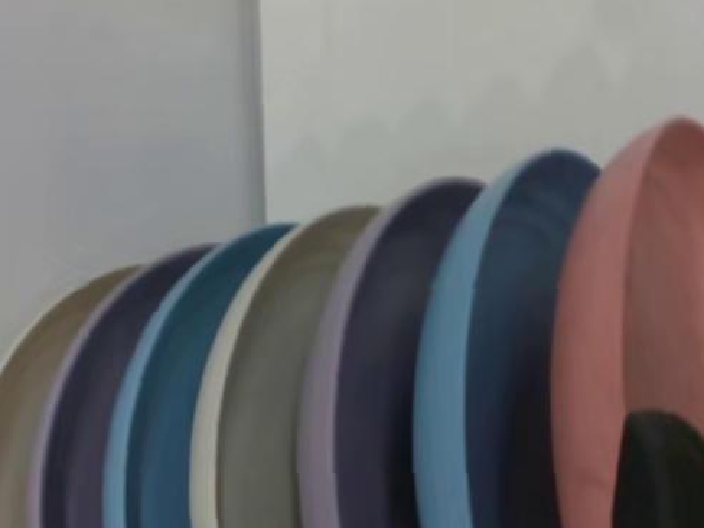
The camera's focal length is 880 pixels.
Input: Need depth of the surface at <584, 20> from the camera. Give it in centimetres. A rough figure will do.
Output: 42 cm
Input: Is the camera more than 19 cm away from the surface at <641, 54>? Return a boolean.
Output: true
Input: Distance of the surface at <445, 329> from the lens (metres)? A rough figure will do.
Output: 0.22 m
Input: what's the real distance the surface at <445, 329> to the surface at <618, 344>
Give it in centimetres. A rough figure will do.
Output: 4 cm
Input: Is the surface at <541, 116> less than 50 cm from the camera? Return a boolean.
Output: true
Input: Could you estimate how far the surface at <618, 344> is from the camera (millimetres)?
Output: 188 mm
